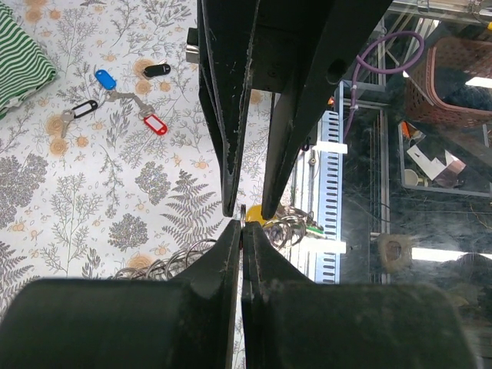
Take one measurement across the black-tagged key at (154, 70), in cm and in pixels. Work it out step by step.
Actual span ≈ 5.0 cm
Edges: (143, 73), (170, 67)
Span in the image = √((170 - 143)² + (73 - 67)²) = 28 px
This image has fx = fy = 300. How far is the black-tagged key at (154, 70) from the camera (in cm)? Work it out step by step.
Distance = focal length × actual span / span in the image = 300 × 5.0 / 28 = 53.6 cm
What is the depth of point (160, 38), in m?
0.567
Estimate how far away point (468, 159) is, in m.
0.549
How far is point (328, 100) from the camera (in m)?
0.122
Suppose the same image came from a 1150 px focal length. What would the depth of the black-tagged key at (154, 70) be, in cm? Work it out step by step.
Distance = focal length × actual span / span in the image = 1150 × 5.0 / 28 = 205.4 cm
